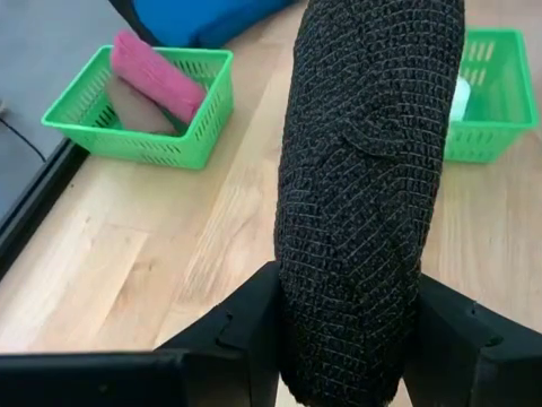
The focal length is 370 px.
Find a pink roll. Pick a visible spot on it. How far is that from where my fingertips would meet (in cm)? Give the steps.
Where the fingertips would meet: at (333, 271), depth ≈ 11.0 cm
Pink roll: at (140, 66), depth ≈ 33.9 cm
Forward = object depth - fingertip depth = 33.9 - 11.0 = 22.9 cm
Right of the fingertips ≈ -15.9 cm
Down from the fingertips ≈ -15.1 cm
Distance = √(forward² + right² + down²) = √(22.9² + (-15.9)² + (-15.1)²) = 31.7 cm
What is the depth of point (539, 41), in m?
0.376
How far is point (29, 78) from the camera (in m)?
1.982
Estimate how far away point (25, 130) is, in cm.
175.4
